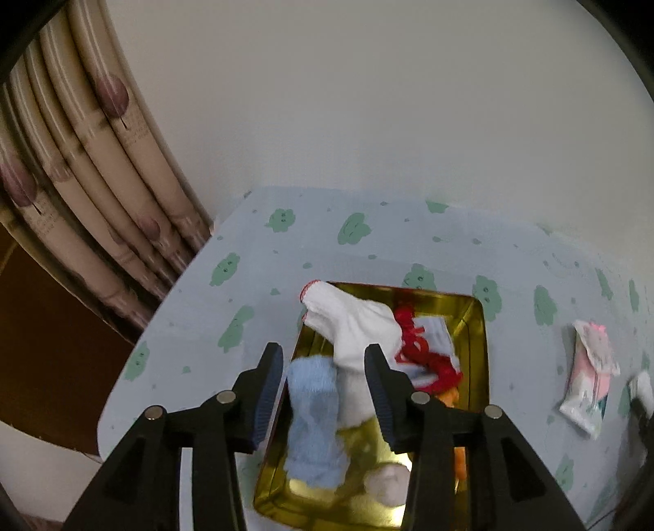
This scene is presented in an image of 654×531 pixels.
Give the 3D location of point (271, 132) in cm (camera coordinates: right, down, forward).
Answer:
(-9.0, -25.6, 37.5)

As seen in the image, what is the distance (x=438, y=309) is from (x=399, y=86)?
28.3cm

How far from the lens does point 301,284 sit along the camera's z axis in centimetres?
32.2

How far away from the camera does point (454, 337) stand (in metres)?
0.244

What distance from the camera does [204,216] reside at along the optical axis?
671 mm

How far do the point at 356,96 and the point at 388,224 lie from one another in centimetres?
19.6

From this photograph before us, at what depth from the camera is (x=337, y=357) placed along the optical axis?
0.563ft

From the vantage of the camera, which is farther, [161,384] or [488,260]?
[488,260]

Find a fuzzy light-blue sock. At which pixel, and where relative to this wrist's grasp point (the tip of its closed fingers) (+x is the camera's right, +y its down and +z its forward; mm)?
[313, 425], offset (-7, 73, 34)

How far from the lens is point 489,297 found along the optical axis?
0.863 feet

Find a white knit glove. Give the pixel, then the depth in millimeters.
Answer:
[352,323], 183 millimeters

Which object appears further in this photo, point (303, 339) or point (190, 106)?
point (190, 106)

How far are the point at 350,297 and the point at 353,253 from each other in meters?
0.147

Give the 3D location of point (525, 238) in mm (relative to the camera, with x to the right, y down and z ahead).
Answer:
(318, -66, 296)

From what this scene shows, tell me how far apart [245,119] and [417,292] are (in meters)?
0.397

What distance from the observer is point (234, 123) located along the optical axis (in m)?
0.379

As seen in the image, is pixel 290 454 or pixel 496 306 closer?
pixel 290 454

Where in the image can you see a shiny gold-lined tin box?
[476,327]

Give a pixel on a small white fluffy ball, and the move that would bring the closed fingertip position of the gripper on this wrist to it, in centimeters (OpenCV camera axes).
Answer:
(386, 482), offset (5.2, 12.9, 1.9)

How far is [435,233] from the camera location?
0.334m

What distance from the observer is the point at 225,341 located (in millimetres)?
286
